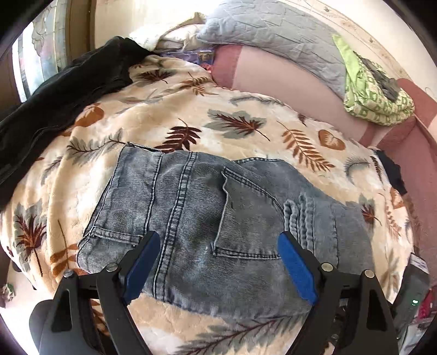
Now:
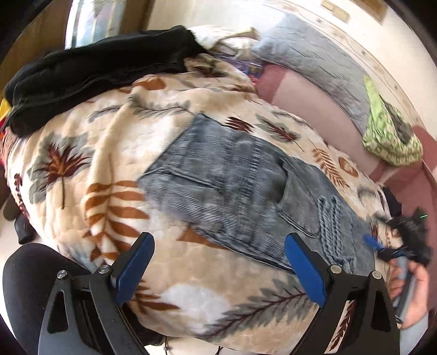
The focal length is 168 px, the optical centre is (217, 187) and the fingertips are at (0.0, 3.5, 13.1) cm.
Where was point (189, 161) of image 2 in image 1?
[113, 215]
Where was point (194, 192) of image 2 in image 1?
[113, 258]
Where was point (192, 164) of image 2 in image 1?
[116, 218]
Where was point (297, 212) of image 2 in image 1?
[247, 238]
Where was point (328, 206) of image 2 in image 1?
[296, 211]
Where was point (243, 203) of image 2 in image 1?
[167, 254]
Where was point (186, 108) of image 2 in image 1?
[118, 140]
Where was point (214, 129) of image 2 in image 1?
[137, 164]
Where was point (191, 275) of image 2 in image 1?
[141, 319]
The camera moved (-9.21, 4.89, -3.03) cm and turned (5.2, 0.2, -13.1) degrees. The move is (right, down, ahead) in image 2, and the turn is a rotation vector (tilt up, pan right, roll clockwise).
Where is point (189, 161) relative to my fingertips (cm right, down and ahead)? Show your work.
Match in image 1: (113, 215)
Lens distortion: too large to triangulate
Depth: about 18.9 cm
Right of the camera = (x - centre x) * depth / focal length = (189 - 217) * 18.9 / 168 = -3.1 cm
Down from the camera = (y - centre y) * depth / focal length = (161 - 187) * 18.9 / 168 = -2.9 cm
From the fingertips = (right, down, depth) - fingertips = (-3.1, -2.9, 18.9) - (0.0, 3.5, 13.1) = (-3.1, -6.4, 5.8) cm
Would the fingertips close on that exact spot? no
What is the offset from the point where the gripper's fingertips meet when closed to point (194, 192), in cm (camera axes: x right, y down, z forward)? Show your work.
Match in image 1: (113, 258)
Lens distortion: too large to triangulate
Depth: about 16.4 cm
Right of the camera = (x - centre x) * depth / focal length = (194 - 217) * 16.4 / 168 = -2.2 cm
Down from the camera = (y - centre y) * depth / focal length = (192 - 187) * 16.4 / 168 = 0.5 cm
From the fingertips = (right, down, depth) - fingertips = (-2.2, 0.5, 16.4) - (0.0, 3.5, 13.1) = (-2.2, -3.0, 3.3) cm
Would the fingertips close on that exact spot? no
